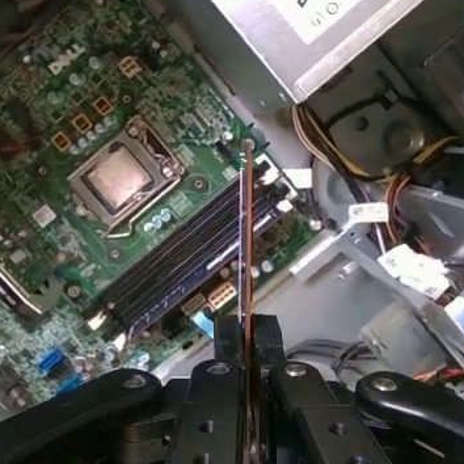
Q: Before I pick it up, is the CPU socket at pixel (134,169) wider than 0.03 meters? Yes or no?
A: Yes.
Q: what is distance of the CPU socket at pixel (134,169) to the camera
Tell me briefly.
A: The CPU socket at pixel (134,169) appears at a camera distance of 34.9 centimeters.
